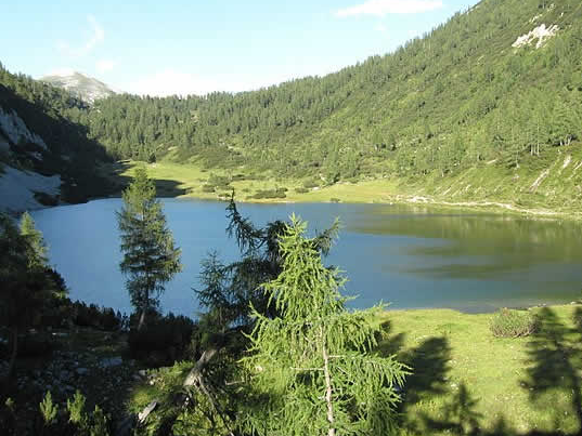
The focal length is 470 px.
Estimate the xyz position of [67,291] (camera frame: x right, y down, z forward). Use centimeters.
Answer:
(-2444, 816, 5506)

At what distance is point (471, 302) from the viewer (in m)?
49.6

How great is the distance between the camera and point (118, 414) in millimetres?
20284

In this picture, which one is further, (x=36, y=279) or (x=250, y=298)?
(x=36, y=279)

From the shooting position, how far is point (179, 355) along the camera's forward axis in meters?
26.8

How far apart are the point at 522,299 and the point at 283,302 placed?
4441cm

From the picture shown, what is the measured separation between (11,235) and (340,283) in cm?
2975

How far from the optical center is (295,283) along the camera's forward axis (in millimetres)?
12859

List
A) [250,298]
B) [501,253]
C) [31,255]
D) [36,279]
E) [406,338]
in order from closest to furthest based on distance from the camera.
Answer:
[250,298] → [36,279] → [406,338] → [31,255] → [501,253]

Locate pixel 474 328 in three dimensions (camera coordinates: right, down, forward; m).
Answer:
(12.98, 7.83, 32.20)

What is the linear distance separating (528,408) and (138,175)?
3283 cm

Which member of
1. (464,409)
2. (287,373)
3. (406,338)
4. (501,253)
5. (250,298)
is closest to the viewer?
(287,373)

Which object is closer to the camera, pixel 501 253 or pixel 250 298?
pixel 250 298

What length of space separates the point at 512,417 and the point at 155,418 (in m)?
13.6

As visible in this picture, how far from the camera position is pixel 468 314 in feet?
132

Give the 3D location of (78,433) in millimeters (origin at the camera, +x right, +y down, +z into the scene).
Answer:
(-4483, 4610, 10666)

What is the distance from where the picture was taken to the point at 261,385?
1395 cm

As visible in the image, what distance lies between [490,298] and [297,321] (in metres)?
44.2

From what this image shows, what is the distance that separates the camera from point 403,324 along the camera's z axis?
3628 centimetres

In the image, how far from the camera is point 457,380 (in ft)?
73.0

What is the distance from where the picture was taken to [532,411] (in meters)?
18.2

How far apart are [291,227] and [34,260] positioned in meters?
31.5

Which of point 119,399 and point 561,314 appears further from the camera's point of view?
point 561,314
